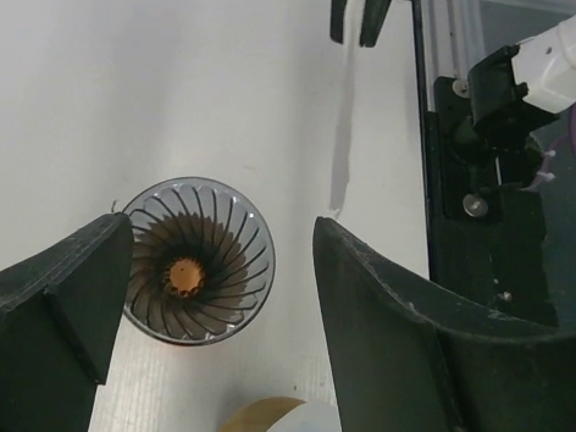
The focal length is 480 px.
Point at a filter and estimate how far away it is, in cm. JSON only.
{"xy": [203, 261], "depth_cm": 37.5}
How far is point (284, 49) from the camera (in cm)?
63.4
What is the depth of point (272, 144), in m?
0.575
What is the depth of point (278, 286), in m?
0.509
